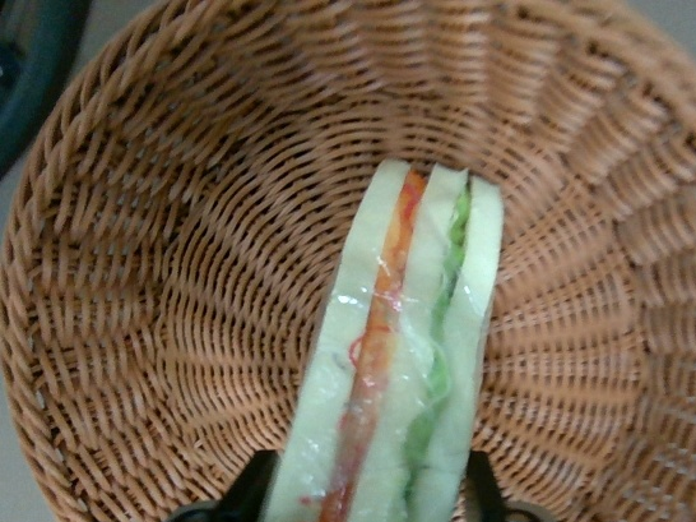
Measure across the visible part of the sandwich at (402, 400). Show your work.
Actual size ≈ 4.9 cm
Edge pixels: (304, 380), (475, 415)
Size in pixels = √((475 − 304)² + (415 − 380)²) = 175 px
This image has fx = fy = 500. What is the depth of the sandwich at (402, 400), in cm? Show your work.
Distance = focal length × actual size / size in pixels = 500 × 4.9 / 175 = 14.0 cm
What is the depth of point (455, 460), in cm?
13.5
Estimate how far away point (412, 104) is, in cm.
19.7
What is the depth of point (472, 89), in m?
0.186
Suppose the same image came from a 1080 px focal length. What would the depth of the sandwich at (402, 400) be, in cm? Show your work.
Distance = focal length × actual size / size in pixels = 1080 × 4.9 / 175 = 30.2 cm
